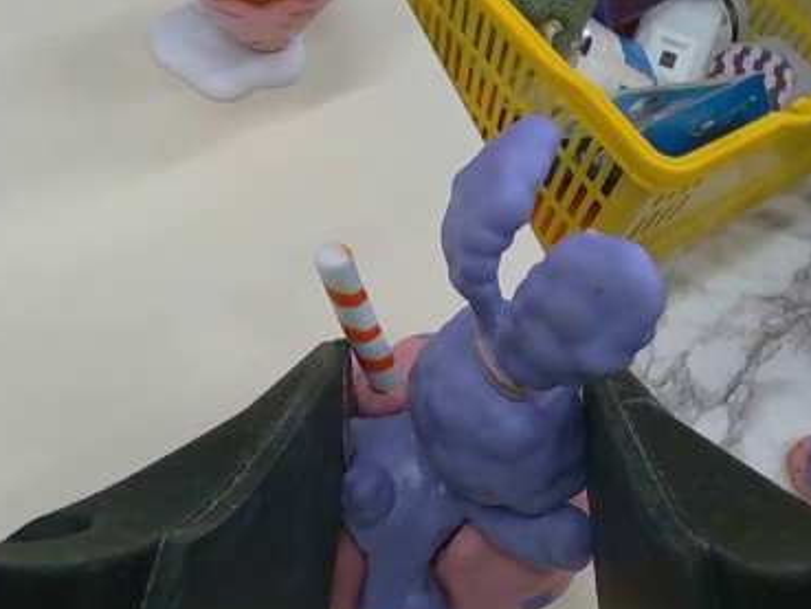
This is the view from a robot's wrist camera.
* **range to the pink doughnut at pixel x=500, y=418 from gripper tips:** 1.1 in
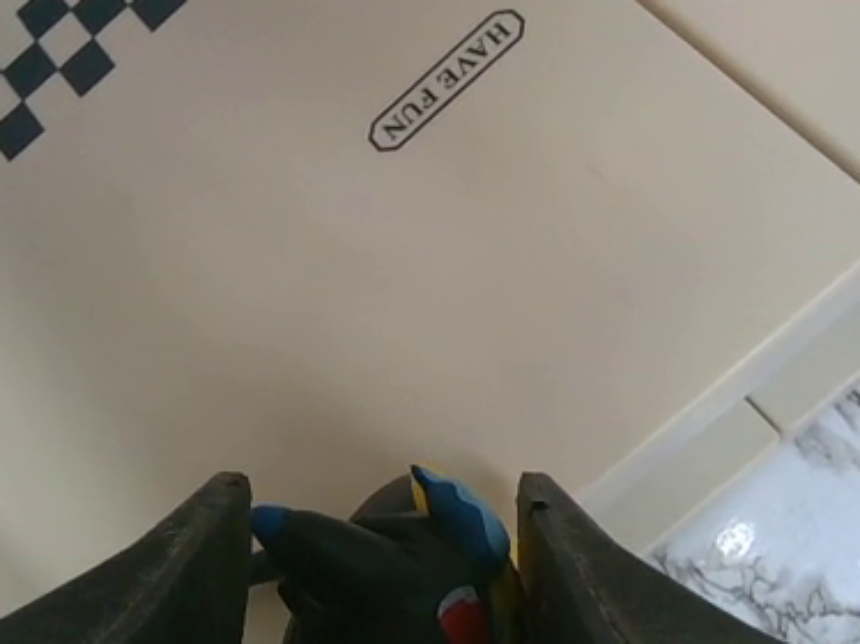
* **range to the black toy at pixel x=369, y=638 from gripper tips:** 1.3 in
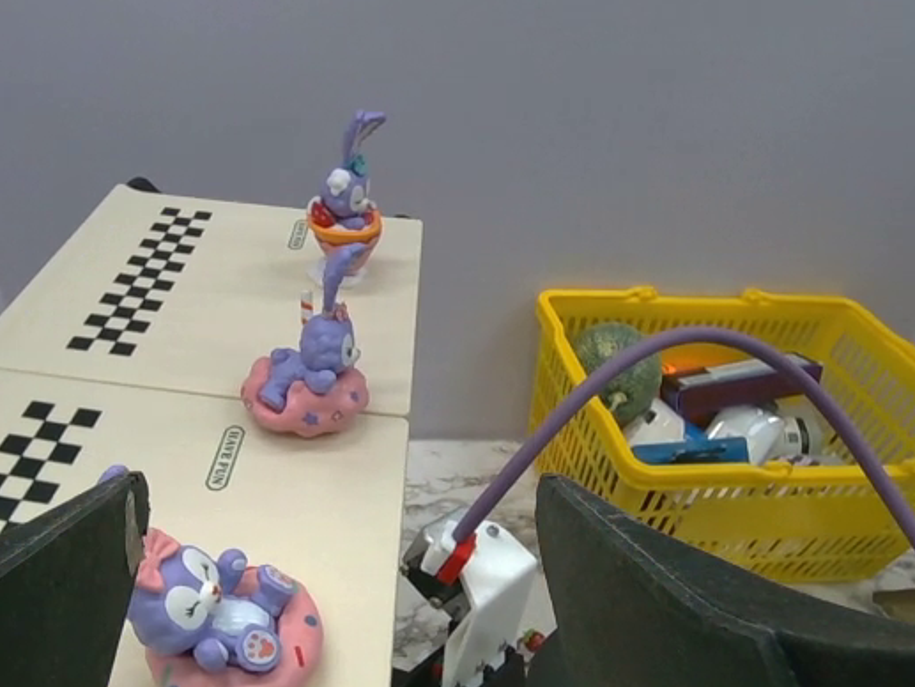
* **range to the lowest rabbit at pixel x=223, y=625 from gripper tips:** 4.6 in
